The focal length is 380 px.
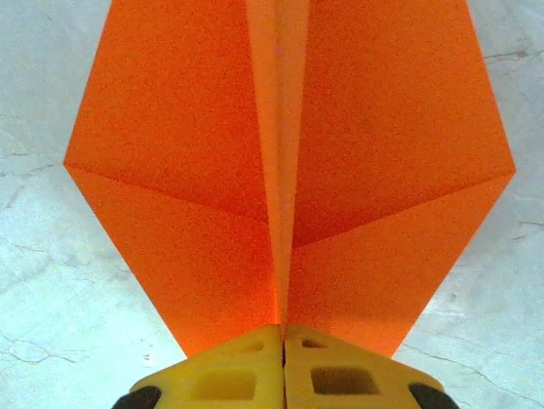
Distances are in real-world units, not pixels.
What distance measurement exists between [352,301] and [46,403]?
0.516 ft

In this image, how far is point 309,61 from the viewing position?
94 mm

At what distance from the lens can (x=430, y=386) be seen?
6.2cm

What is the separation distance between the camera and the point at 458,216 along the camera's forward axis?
0.327ft

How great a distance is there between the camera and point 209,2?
0.096 meters

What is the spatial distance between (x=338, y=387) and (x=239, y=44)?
0.269ft

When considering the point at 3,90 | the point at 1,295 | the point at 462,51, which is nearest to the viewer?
the point at 462,51

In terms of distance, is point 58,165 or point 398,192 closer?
point 398,192

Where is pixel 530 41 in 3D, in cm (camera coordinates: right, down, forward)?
(6.4, -4.0, 9.2)

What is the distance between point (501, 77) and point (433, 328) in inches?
2.99

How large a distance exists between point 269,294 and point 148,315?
61 mm

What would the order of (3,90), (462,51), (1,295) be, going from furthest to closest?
(1,295)
(3,90)
(462,51)

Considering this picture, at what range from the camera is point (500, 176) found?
0.323ft

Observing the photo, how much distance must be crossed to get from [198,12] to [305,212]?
0.192ft

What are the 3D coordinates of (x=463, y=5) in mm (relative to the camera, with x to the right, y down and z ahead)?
(47, -49, 92)

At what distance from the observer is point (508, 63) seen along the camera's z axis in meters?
0.095

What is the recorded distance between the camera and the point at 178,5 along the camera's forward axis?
9.7 cm

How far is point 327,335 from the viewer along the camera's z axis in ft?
0.270

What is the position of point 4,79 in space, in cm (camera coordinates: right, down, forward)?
(-9.2, -4.3, 13.1)

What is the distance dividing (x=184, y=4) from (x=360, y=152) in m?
0.059

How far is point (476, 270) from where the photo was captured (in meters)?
0.112

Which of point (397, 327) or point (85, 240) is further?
point (85, 240)

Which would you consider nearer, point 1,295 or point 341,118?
point 341,118
